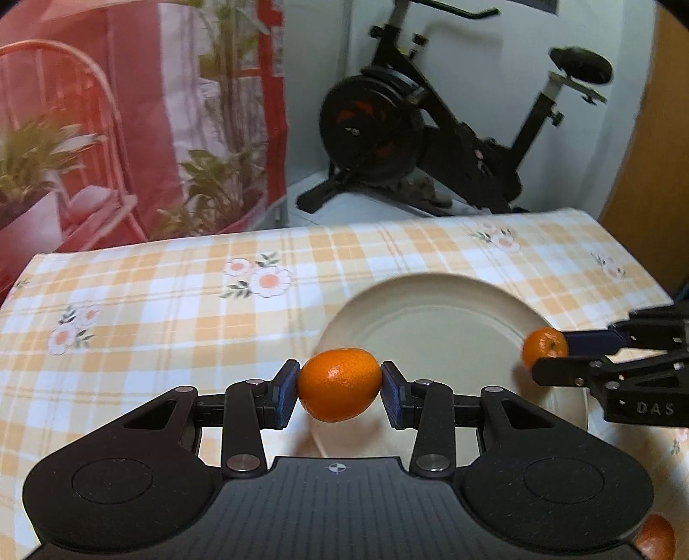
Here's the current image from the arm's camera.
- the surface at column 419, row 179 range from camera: 1295 mm
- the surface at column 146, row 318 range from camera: 240 mm
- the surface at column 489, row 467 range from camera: 54 mm
